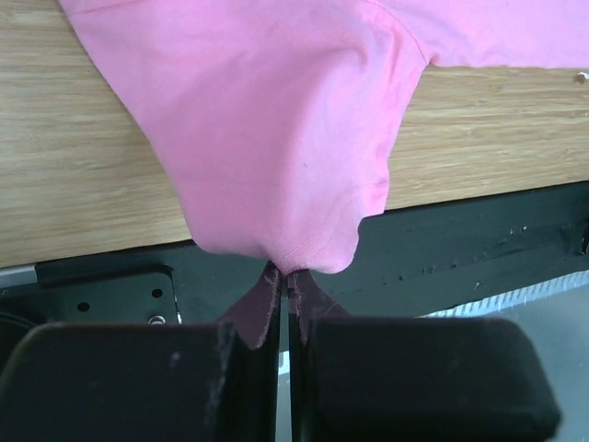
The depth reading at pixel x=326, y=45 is 19cm.
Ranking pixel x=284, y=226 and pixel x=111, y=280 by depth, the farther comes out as pixel x=111, y=280.
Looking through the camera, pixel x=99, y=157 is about 19cm away.
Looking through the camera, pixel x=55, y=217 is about 19cm away.
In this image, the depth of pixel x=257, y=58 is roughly 19cm.
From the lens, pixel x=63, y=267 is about 20cm away.
